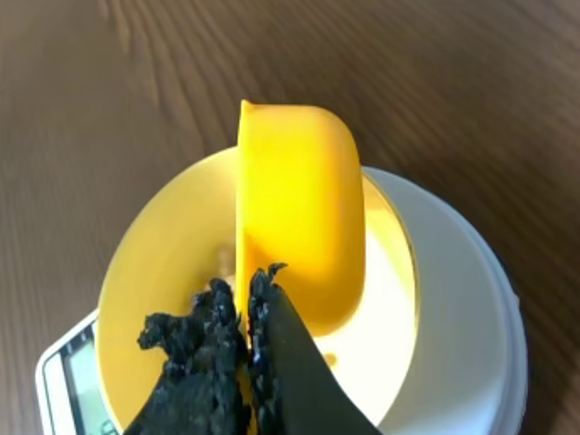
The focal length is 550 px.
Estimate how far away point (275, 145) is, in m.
0.133
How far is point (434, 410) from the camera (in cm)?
18.0
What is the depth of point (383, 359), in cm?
15.6
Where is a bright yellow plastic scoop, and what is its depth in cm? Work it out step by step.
Position in the image: (300, 218)
Endpoints: (236, 218), (363, 220)
Apparent span = sqrt((363 - 236)^2 + (220 - 218)^2) = 127 px
Real span: about 3.0 cm
Depth = focal length * real span / apparent span = 550 * 3.0 / 127 = 13.0 cm
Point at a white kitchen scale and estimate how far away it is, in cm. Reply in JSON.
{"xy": [461, 400], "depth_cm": 17.8}
